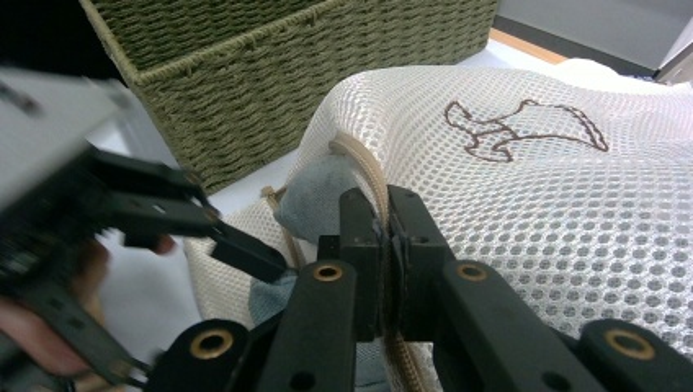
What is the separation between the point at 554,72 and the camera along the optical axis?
14.88 inches

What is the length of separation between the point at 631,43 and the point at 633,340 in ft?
5.666

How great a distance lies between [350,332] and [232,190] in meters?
0.277

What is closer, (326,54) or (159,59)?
(326,54)

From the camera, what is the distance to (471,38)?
1.309ft

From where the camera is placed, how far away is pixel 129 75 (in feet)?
0.725

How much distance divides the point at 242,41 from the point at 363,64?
0.121 meters

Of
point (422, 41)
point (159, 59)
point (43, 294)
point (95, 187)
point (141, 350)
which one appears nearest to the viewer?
point (43, 294)

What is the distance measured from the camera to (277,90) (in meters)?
0.287

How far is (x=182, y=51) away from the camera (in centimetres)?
46.3

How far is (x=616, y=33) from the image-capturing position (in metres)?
1.333

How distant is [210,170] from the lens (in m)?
0.294

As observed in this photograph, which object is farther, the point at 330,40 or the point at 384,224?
the point at 330,40

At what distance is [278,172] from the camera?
0.322 metres

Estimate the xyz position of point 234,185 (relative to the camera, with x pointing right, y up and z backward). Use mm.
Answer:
(-99, 9, -316)

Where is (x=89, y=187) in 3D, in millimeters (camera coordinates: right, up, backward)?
(-106, 4, -146)

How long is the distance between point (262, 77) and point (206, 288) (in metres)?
0.160
